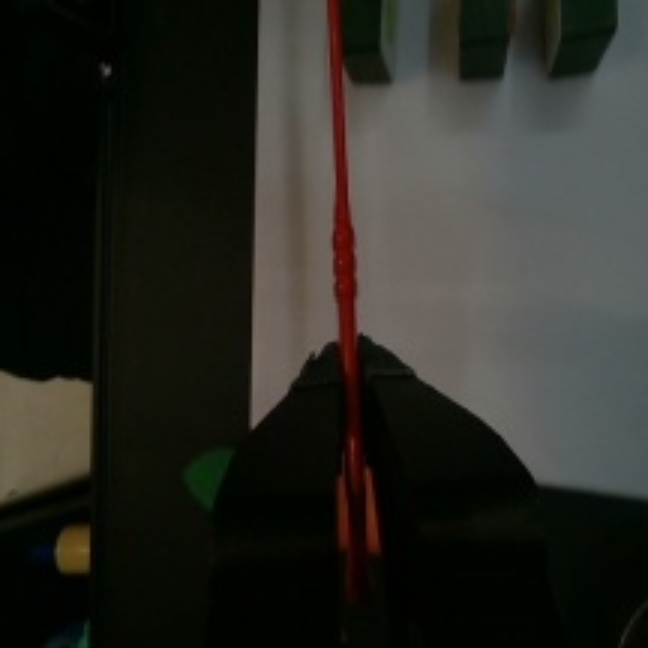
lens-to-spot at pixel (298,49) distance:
25.8 centimeters
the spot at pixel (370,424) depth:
10.6 centimeters
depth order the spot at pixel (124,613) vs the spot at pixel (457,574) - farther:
The spot at pixel (124,613)
